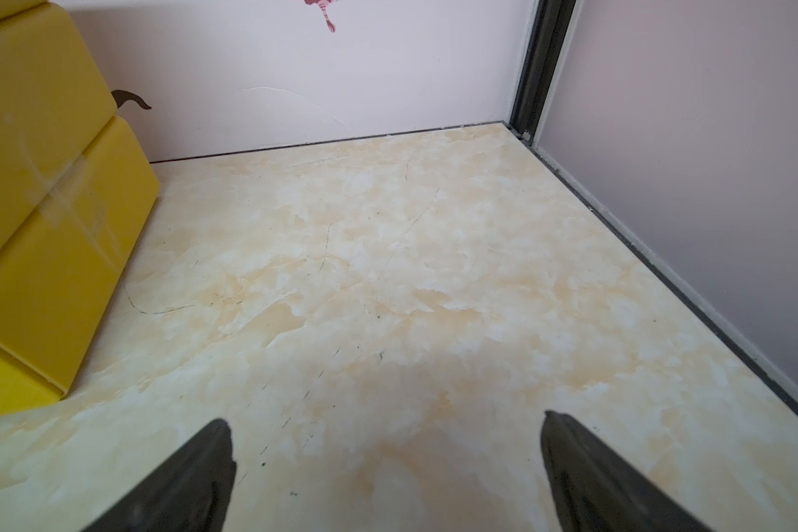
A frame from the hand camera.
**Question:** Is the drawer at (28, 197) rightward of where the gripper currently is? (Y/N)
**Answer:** N

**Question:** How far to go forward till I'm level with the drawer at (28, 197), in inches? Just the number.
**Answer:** 4

